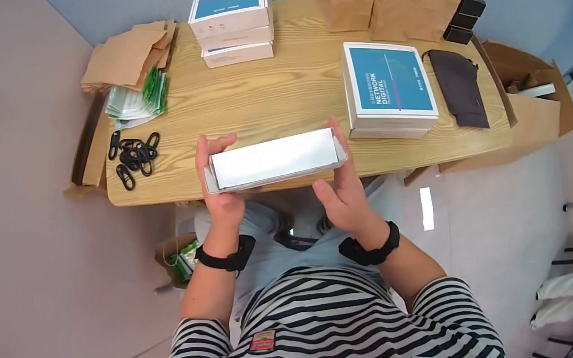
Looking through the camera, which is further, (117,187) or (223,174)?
(117,187)

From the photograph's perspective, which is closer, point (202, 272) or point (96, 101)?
point (202, 272)

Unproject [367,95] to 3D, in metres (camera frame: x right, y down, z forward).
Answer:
(0.149, -0.148, 0.397)

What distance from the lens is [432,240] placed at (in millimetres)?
1201

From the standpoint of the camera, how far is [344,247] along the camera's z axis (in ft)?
1.37

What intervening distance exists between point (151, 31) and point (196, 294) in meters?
0.75

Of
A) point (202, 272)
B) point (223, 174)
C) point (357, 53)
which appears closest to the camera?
point (223, 174)

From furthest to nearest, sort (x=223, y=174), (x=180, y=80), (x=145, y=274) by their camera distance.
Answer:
(x=145, y=274), (x=180, y=80), (x=223, y=174)

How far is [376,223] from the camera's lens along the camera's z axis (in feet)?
1.16

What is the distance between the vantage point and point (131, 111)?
51.6 cm

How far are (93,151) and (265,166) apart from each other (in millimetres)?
577

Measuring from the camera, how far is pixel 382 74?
1.328 feet

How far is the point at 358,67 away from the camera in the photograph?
41.0 centimetres

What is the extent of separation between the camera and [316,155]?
0.32m

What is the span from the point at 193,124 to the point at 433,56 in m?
0.66

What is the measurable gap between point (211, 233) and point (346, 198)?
0.699ft

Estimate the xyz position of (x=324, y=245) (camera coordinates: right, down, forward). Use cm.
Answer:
(10.5, 17.8, 62.2)

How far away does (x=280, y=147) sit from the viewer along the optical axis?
1.034 feet

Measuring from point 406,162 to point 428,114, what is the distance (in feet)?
0.44

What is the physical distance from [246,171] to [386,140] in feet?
1.06

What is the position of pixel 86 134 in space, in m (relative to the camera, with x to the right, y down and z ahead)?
(-0.627, -0.135, 0.549)

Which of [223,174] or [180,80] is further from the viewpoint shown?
[180,80]

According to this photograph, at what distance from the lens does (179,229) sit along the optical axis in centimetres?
123.8
